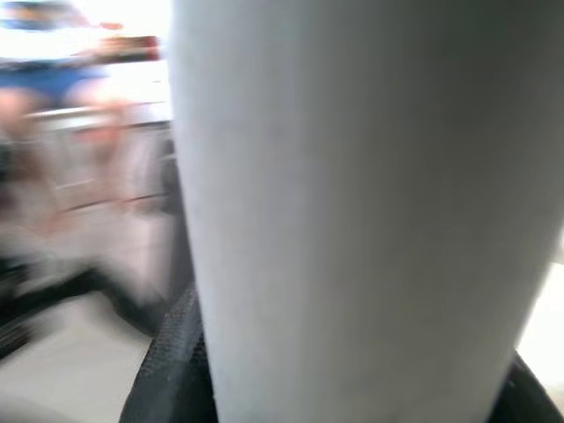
> What's the camera depth reading for pixel (389, 293) in mm?
about 50 mm
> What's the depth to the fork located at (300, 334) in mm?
I'd need a view that shows the fork, and this one doesn't.
